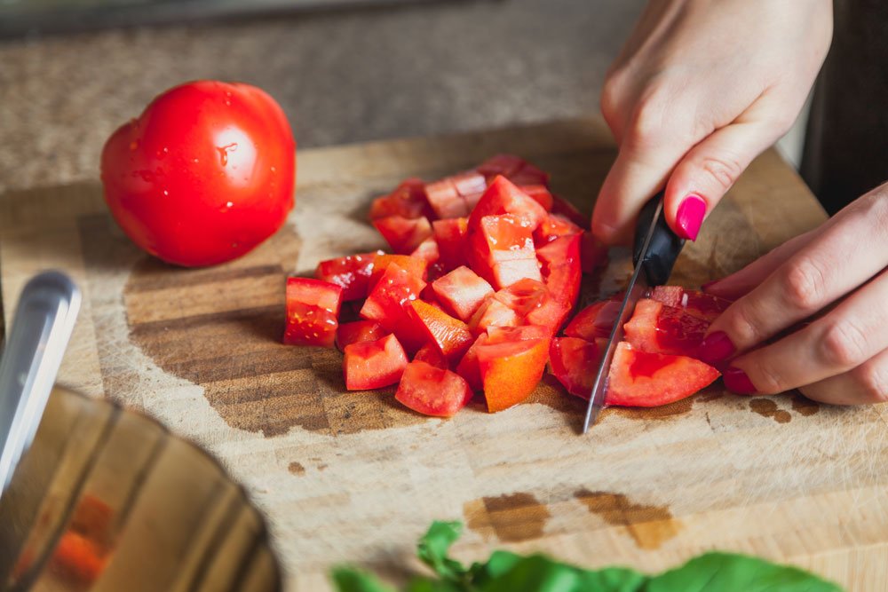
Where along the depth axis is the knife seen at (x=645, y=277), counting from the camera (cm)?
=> Roughly 61.1 centimeters.
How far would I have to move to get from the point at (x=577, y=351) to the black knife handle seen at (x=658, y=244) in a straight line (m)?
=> About 0.058 meters.
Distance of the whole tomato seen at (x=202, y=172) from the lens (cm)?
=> Looks like 63.0 centimeters.
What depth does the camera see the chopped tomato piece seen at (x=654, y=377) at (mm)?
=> That's 573 millimeters.
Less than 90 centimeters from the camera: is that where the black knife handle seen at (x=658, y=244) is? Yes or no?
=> yes
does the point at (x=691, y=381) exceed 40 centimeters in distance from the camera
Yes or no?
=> yes
